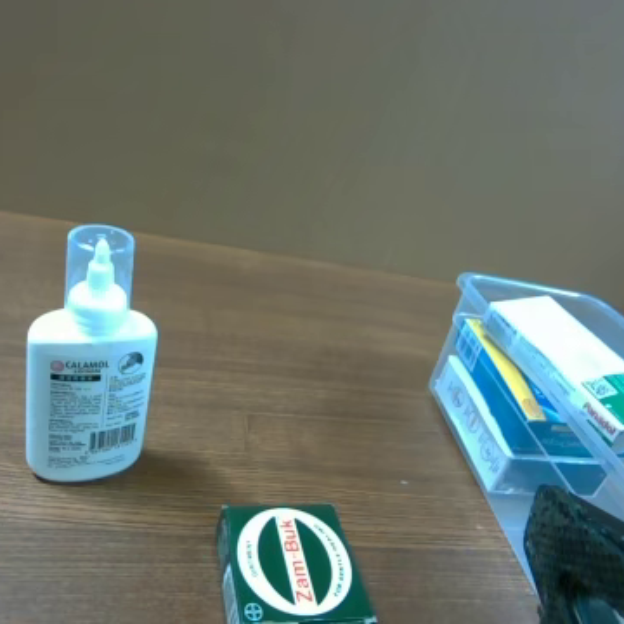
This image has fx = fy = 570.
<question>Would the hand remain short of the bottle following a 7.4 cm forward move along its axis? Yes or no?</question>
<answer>Yes</answer>
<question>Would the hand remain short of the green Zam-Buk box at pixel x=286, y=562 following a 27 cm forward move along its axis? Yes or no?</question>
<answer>No</answer>
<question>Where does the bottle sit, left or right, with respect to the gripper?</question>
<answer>Left</answer>
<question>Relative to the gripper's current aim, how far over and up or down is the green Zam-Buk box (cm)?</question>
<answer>1.4 cm to the right, 14.8 cm down</answer>
